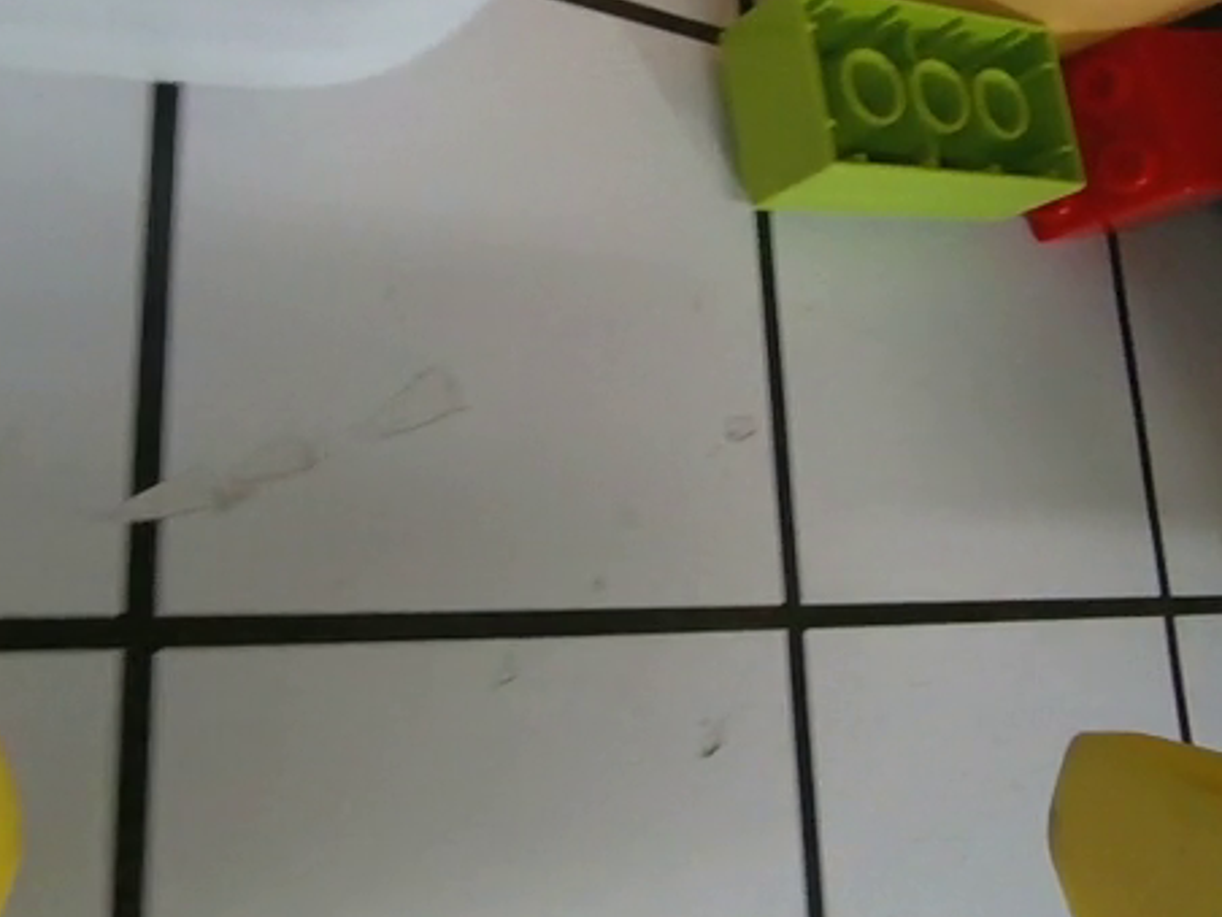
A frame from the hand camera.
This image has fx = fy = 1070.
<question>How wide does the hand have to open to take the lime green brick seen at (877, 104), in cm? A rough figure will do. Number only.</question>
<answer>4</answer>
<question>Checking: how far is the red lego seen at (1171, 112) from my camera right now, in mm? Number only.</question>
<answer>195</answer>
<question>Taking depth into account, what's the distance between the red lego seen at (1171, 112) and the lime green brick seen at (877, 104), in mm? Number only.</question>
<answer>63</answer>
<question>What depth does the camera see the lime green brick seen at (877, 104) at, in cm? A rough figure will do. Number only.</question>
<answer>18</answer>
